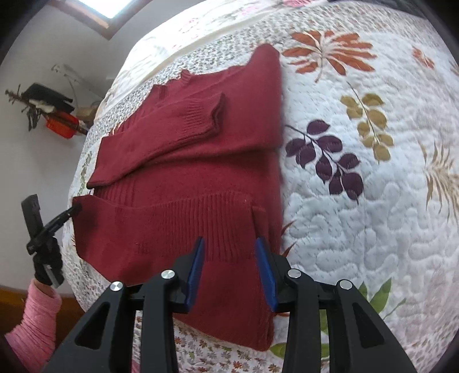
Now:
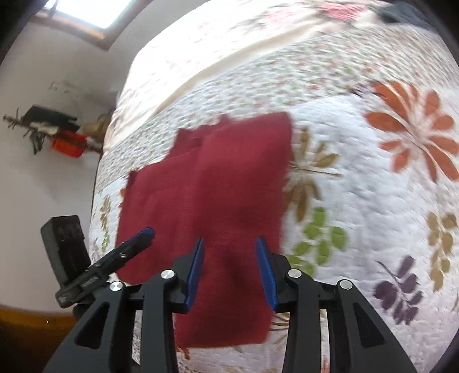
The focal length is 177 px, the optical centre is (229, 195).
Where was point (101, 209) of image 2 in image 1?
[83, 165]
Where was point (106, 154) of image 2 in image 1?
[95, 122]
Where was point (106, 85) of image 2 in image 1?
[102, 73]
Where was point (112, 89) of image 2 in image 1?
[107, 78]
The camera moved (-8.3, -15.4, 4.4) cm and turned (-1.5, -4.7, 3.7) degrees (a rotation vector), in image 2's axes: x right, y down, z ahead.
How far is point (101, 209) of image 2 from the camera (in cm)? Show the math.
In image 1: (83, 165)
Lens distortion: too large to triangulate
Estimated depth ≈ 54.6 cm
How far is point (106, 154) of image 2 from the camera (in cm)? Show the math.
In image 1: (95, 122)
Lens distortion: too large to triangulate
Estimated depth ≈ 66.3 cm
